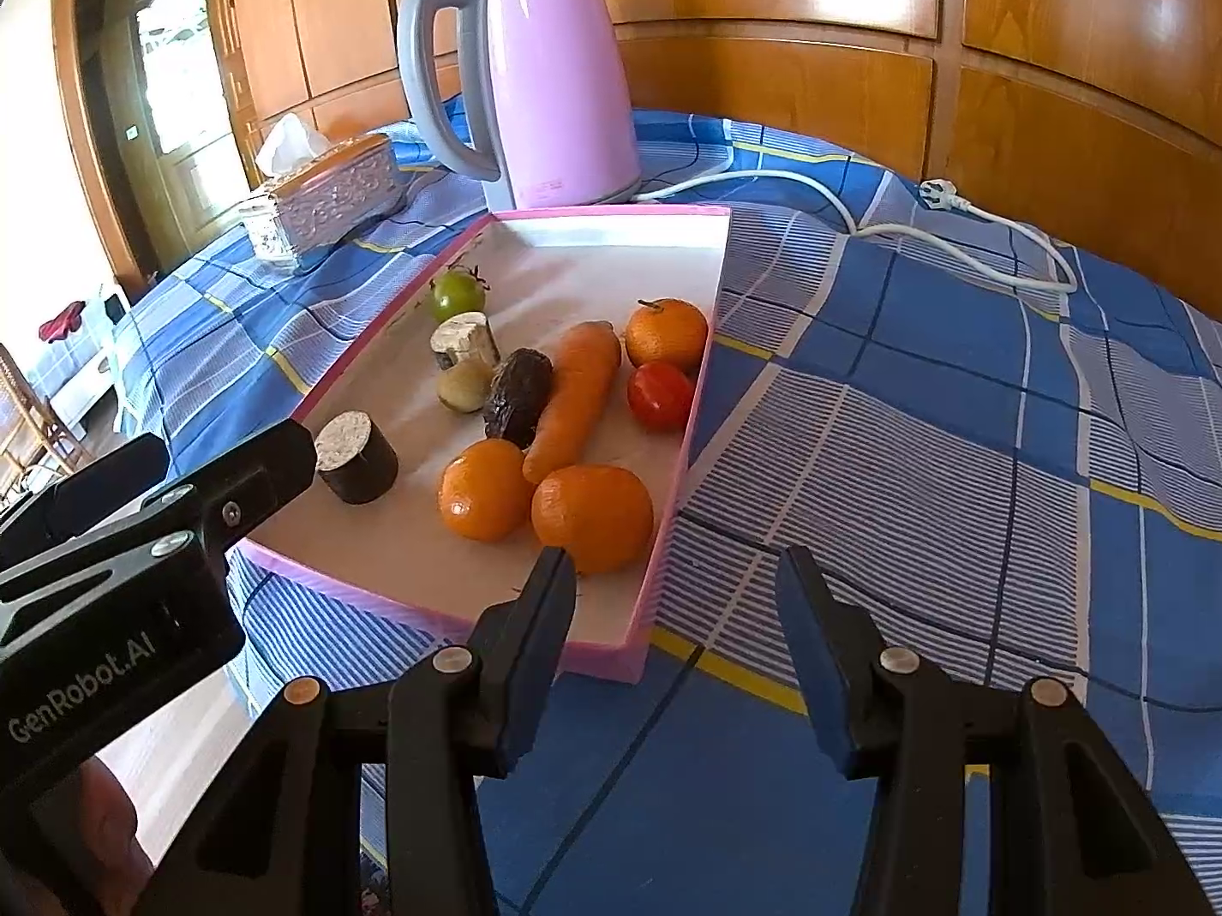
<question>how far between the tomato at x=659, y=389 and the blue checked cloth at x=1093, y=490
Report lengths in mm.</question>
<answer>~214mm</answer>
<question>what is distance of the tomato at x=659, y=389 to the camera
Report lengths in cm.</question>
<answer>~21.3cm</answer>
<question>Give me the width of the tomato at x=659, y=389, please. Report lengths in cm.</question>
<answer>~2.7cm</answer>
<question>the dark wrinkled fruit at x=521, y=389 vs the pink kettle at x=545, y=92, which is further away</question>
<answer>the pink kettle</answer>
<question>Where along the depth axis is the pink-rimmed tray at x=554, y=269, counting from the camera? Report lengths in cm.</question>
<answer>~33.7cm</answer>
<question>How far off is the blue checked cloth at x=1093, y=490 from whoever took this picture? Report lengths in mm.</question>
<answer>~193mm</answer>
